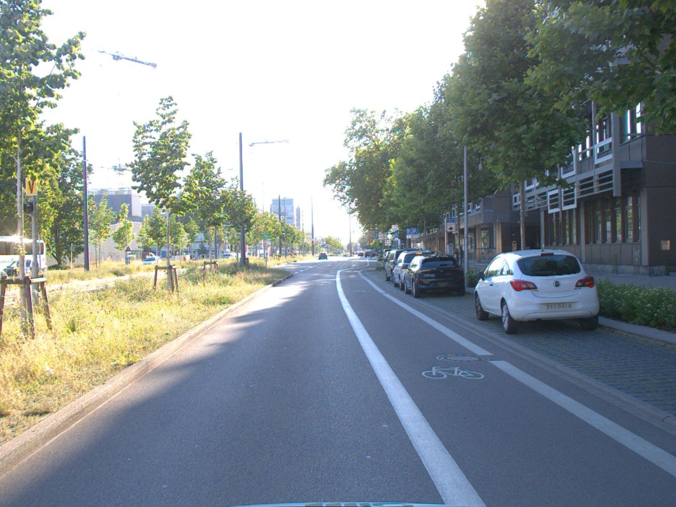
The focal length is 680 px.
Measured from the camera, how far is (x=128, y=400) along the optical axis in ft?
24.1

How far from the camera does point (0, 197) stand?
62.8 m

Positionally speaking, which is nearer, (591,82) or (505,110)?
(591,82)

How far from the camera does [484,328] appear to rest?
14010 millimetres

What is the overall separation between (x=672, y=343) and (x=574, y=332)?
2.24m

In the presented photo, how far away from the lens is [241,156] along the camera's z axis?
1978 inches

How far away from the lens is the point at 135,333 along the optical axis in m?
12.0

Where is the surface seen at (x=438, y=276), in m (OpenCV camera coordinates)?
(3.44, 0.74, 23.40)

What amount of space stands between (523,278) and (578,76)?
351 centimetres

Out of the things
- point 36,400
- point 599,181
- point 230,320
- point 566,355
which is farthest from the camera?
point 599,181

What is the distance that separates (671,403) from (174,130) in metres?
17.4

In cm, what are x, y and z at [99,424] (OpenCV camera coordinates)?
(-219, 150, 622)

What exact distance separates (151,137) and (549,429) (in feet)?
58.3

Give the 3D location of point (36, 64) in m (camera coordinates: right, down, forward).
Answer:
(-4.79, -2.86, 10.70)

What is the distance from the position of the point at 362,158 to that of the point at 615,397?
6812cm

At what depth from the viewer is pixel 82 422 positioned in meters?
6.21

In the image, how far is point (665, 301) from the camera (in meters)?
12.3

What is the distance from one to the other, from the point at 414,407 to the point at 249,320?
9.56 metres

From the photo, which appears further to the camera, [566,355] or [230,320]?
[230,320]

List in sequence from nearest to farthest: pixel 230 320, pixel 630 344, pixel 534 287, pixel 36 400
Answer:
pixel 36 400 → pixel 630 344 → pixel 534 287 → pixel 230 320

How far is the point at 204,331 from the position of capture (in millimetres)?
13336

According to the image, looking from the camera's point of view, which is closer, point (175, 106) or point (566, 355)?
point (566, 355)

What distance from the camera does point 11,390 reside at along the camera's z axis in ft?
21.9
